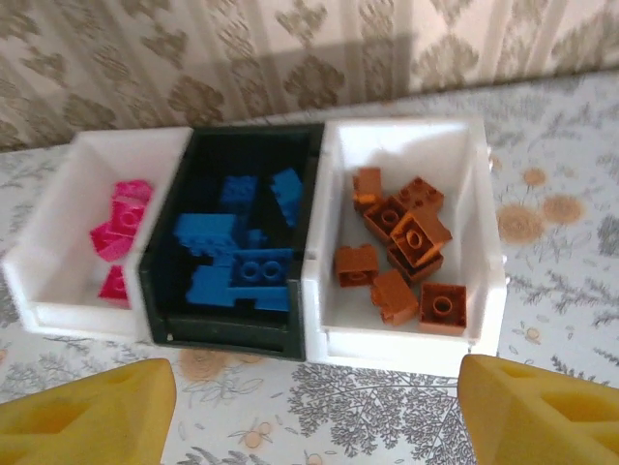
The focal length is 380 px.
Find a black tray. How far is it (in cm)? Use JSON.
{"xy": [232, 338], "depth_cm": 27.3}
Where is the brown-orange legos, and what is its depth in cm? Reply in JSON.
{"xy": [406, 241], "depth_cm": 29.1}
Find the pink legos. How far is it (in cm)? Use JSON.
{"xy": [119, 232], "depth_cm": 34.1}
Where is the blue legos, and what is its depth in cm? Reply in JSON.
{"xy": [237, 262], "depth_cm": 28.3}
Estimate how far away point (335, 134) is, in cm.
30.0
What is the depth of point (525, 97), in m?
0.391
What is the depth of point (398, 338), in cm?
24.3
